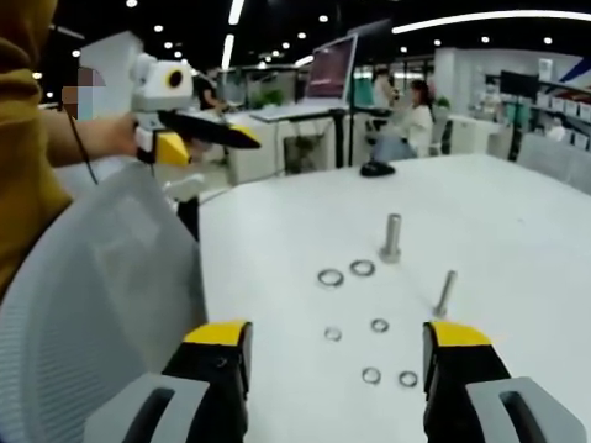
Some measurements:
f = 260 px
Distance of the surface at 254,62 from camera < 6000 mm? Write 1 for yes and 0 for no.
1
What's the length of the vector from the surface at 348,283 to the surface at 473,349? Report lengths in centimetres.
22.4 cm
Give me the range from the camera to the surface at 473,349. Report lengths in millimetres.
93 mm
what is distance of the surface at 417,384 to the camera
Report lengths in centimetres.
18.0 cm
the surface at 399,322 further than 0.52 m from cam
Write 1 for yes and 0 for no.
0
